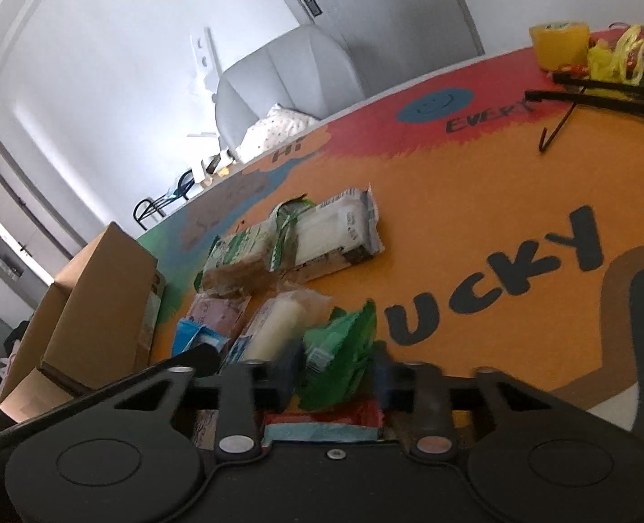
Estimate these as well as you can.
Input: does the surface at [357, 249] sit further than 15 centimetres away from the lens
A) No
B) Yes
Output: B
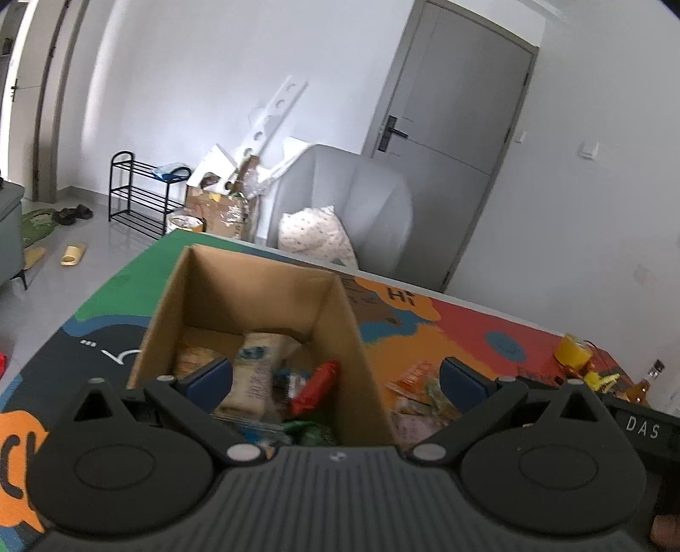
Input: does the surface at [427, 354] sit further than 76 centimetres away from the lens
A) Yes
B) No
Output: B
